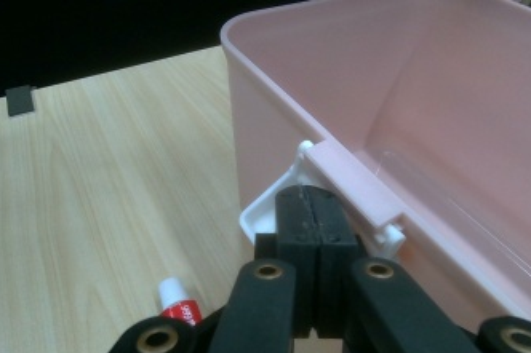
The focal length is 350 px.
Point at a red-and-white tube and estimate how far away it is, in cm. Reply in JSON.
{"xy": [181, 307], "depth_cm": 17.9}
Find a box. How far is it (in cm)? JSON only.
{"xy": [442, 93], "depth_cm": 23.7}
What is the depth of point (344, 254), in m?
0.072
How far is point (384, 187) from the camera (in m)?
0.091
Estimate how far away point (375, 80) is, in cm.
24.4
